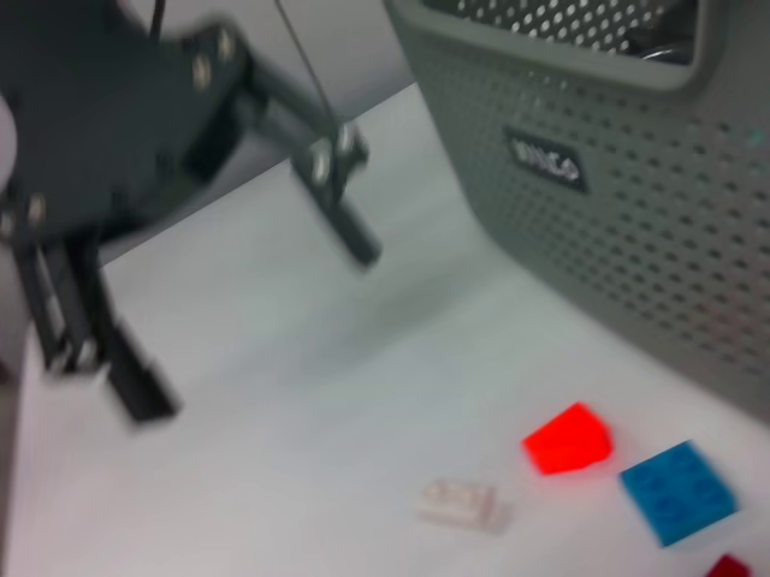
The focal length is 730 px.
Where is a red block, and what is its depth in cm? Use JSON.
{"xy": [568, 439], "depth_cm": 30.3}
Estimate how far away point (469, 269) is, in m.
0.44
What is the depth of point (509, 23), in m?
0.45
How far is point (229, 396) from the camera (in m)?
0.44
